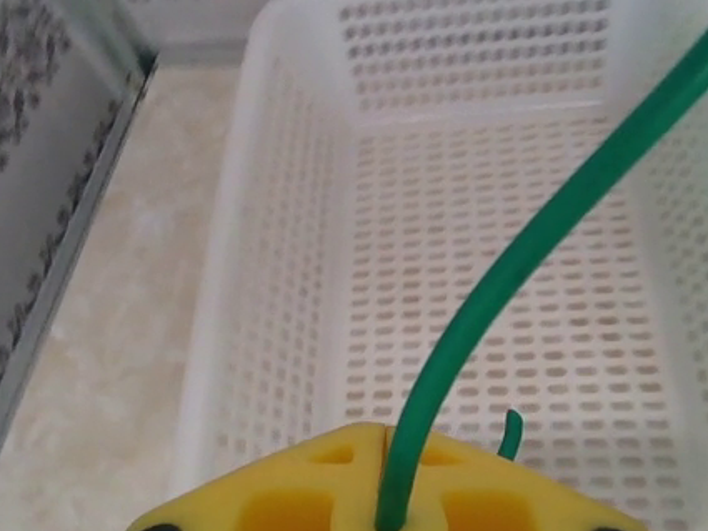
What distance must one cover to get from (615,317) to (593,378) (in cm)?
3.8

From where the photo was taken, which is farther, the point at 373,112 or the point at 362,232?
the point at 373,112

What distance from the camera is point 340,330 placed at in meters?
0.393

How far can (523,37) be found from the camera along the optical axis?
15.82 inches

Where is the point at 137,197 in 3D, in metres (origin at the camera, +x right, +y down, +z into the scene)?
(-0.159, -0.051, 0.485)

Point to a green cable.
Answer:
(608, 172)

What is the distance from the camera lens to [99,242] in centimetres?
47.2

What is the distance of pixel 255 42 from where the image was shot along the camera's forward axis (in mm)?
381

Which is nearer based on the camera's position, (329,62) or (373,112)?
(329,62)

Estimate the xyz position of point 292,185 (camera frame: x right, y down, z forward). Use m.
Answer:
(-0.036, -0.047, 0.387)

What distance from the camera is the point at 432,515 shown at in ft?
0.228

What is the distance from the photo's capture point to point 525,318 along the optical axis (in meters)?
0.373

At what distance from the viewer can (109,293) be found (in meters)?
0.450

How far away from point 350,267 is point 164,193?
0.162 meters

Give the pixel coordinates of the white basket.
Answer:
(608,363)

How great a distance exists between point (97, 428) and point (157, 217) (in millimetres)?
149

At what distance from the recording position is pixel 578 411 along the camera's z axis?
0.344 m

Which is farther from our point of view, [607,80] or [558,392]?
[607,80]
